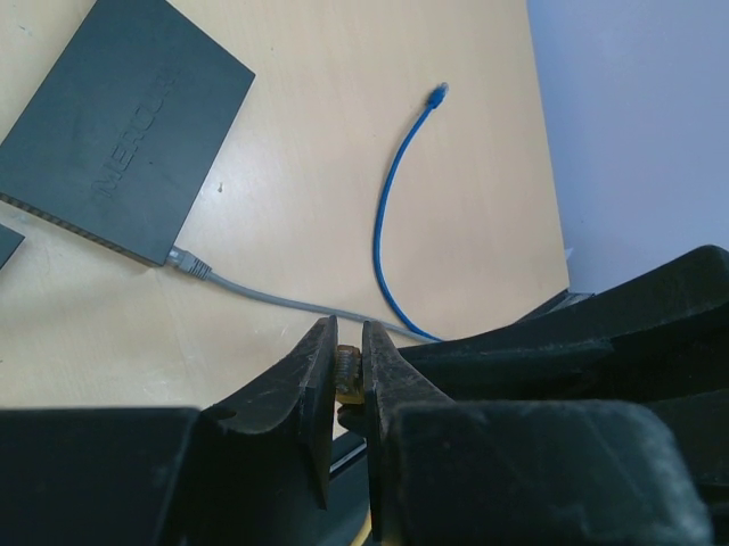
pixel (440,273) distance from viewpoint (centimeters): 49.9
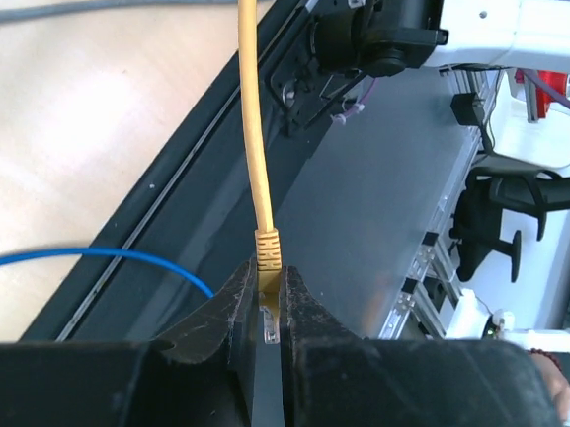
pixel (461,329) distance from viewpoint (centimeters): 91.2
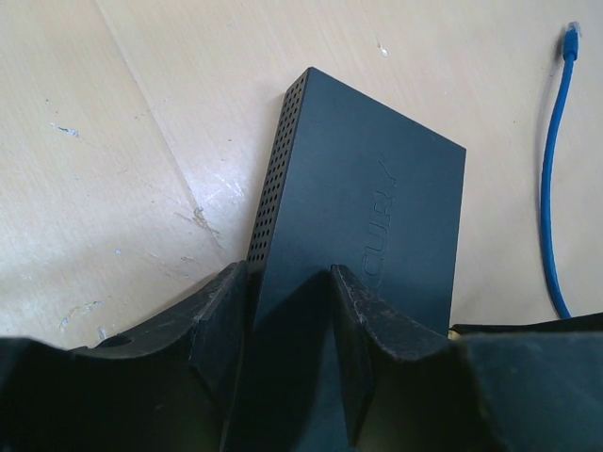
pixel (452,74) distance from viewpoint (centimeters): 23.9
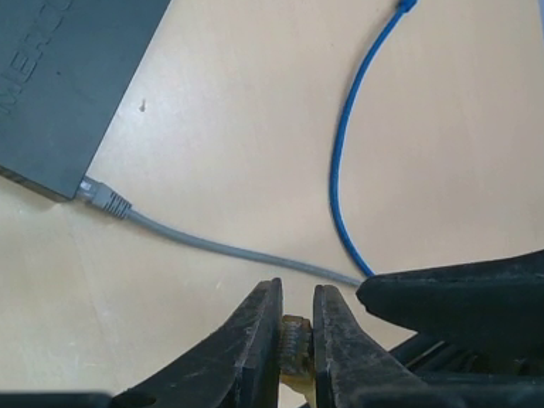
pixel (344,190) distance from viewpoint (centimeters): 44.5
